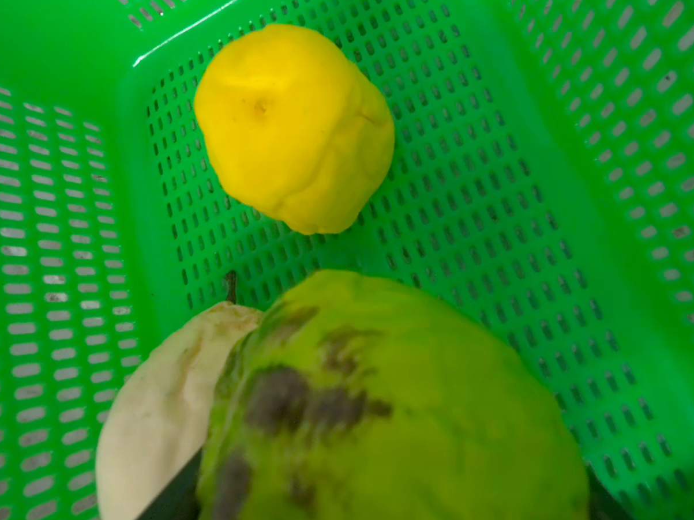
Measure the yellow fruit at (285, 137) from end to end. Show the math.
True size ≈ 5.7 cm
Edge pixels: (240, 201), (344, 55)
Size in the image = √((344 − 240)² + (201 − 55)²) = 179 px
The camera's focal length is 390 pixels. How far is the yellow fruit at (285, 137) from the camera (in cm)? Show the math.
Depth = focal length × true size ÷ size in the image = 390 × 5.7 ÷ 179 = 12.4 cm
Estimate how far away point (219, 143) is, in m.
0.13
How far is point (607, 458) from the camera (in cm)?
13.7
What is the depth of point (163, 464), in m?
0.11
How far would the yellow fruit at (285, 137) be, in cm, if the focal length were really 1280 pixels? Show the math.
Depth = focal length × true size ÷ size in the image = 1280 × 5.7 ÷ 179 = 40.8 cm
